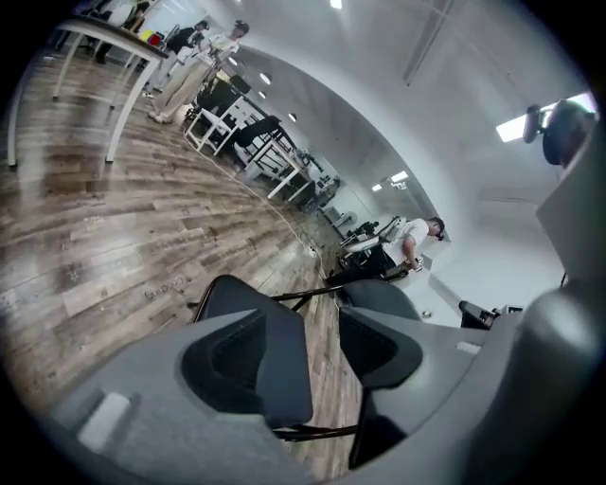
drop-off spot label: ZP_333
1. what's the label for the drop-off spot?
the drop-off spot is labelled ZP_333.
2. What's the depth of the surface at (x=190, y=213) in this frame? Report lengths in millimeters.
895
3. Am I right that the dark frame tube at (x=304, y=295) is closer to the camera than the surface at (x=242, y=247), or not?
yes
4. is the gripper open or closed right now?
it looks open, with a gap between the two fingers.
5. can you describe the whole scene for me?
a wide fisheye camera looks out over a room with white walls, ceiling lights and a wood-look floor, all tilted to one side. there are people in light tops, white-legged tables and a clutter of equipment further back. up close are the gripper's grey and black parts, with dark chair-like seats just beyond them.
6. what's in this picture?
it's a tilted fisheye view of a bright room with a wood-look floor, some people and tables, and grey gripper parts with black pads up close.
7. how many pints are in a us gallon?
there are 8 pints in a us gallon.
